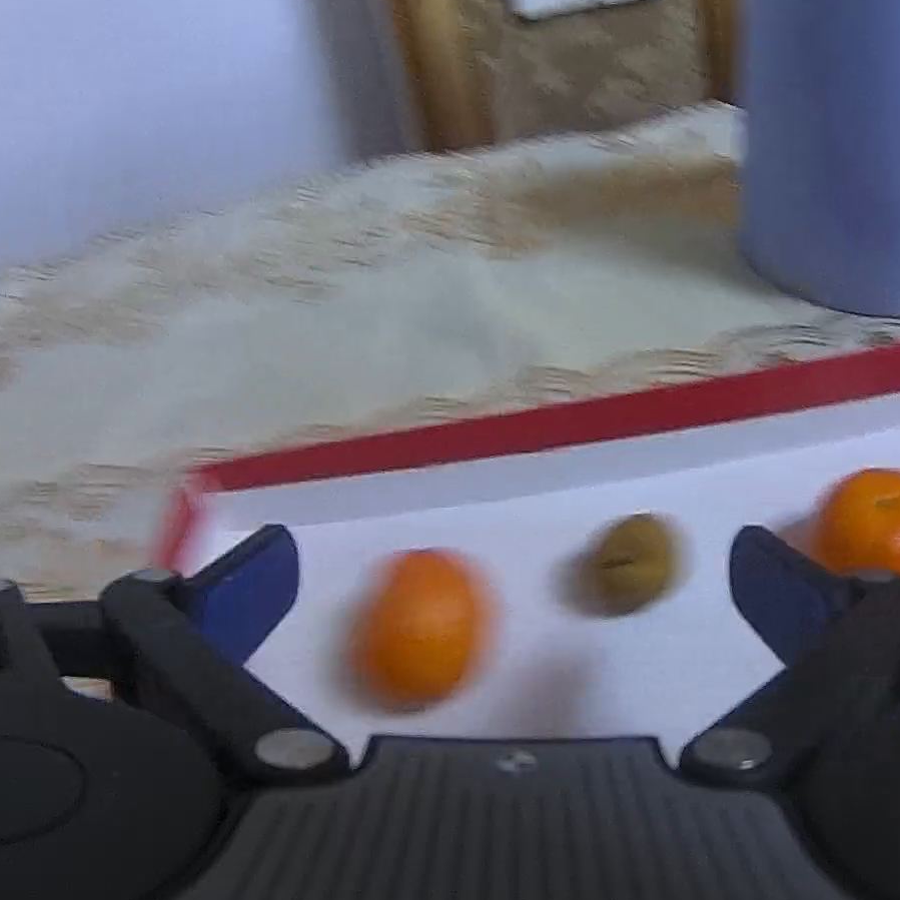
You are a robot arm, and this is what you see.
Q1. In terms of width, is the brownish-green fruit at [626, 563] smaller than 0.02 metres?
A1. nope

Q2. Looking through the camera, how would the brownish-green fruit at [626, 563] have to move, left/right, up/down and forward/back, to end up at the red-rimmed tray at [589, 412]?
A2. left: 0.007 metres / up: 0.040 metres / forward: 0.047 metres

